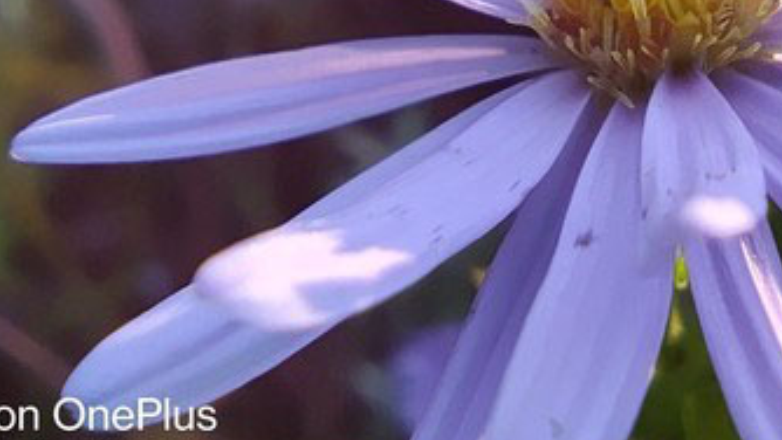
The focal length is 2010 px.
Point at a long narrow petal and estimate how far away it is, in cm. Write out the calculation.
Pixel: (270, 97)
Edges: (12, 143), (542, 45)
Size in pixels = √((542 − 12)² + (143 − 45)²) = 539 px
Real size ≈ 1.6 cm
Depth = focal length × real size ÷ size in pixels = 2010 × 1.6 ÷ 539 = 6.0 cm
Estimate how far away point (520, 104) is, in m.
0.06
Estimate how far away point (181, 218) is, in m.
0.07
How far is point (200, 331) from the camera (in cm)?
5.2
